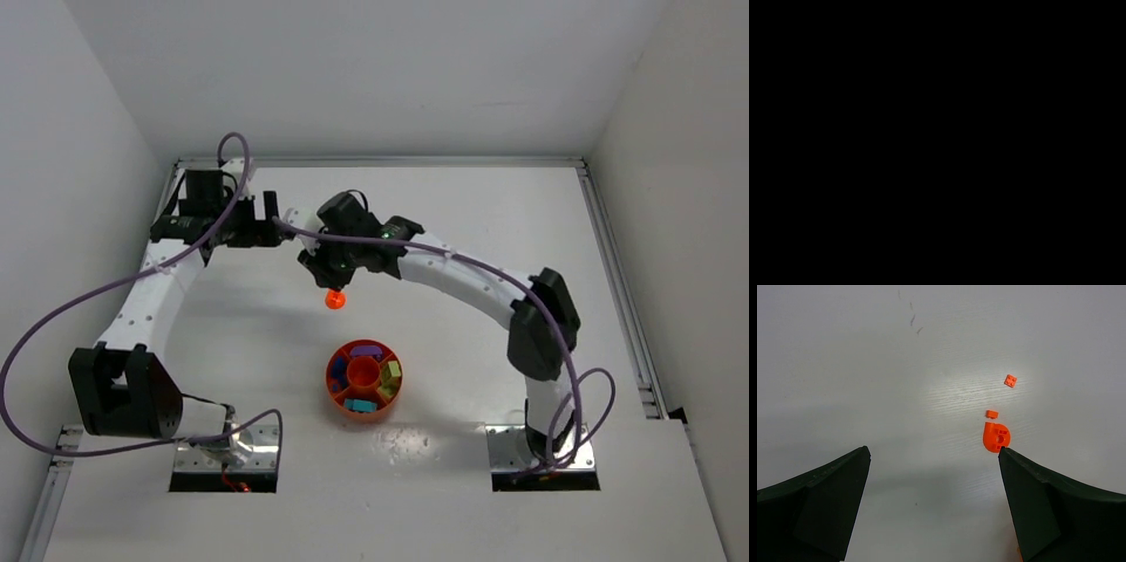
How deep is the square plate at x=1010, y=380 relative to the fingertips, in the gripper's pointing direction? Reply in plain English.
Answer: The gripper's remaining advance to be level with the square plate at x=1010, y=380 is 204mm.
gripper pushed 200mm where it points... still short of the tiny brick at x=991, y=413?
Answer: No
Is the tiny brick at x=991, y=413 left or right of the gripper, and by how much? Reply in plain English.
Answer: The side-to-side move that centers the gripper on the tiny brick at x=991, y=413 is 84mm right.
Should the end effector go left or right so it's aligned with the square plate at x=1010, y=380? Reply in plain English.
Answer: Relative to the end effector, the square plate at x=1010, y=380 falls on the right.
